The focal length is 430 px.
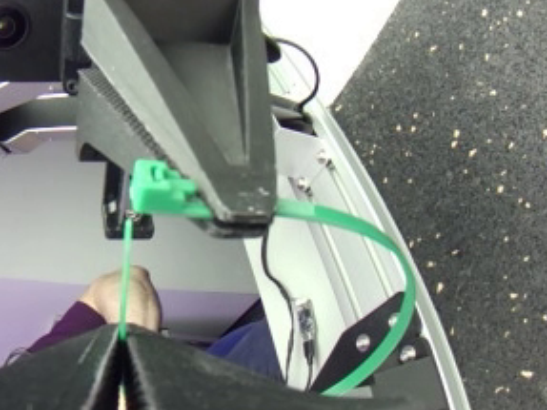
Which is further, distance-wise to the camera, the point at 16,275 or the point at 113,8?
the point at 16,275

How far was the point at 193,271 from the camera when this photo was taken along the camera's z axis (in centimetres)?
159.9

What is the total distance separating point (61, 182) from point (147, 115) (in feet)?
5.325

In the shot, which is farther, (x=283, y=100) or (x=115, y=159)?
(x=283, y=100)

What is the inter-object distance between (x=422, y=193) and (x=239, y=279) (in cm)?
140.7

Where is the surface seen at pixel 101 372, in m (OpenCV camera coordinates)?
(-0.026, 0.027, 0.062)

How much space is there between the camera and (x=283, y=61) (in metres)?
0.531

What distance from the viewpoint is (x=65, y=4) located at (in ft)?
0.399

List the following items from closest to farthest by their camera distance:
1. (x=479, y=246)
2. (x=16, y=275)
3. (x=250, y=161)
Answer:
(x=250, y=161), (x=479, y=246), (x=16, y=275)

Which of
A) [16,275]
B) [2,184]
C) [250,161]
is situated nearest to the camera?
[250,161]

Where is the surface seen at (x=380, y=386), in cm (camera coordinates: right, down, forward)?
(8.2, 12.2, 28.2)

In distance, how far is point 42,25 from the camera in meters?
0.128

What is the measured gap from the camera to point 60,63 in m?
0.139

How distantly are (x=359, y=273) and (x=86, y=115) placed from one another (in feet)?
1.049

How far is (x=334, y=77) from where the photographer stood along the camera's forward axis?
0.482 metres

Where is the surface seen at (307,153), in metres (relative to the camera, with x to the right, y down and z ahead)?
(0.036, -0.052, 0.444)

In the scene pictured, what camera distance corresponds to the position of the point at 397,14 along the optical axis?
1.305ft

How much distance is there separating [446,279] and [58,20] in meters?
0.323

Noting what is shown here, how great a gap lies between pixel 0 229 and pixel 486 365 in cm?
143.1

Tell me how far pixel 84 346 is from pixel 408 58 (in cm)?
39.2

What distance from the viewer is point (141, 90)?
8.3 cm

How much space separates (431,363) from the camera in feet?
0.970

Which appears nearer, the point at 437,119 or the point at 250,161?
the point at 250,161
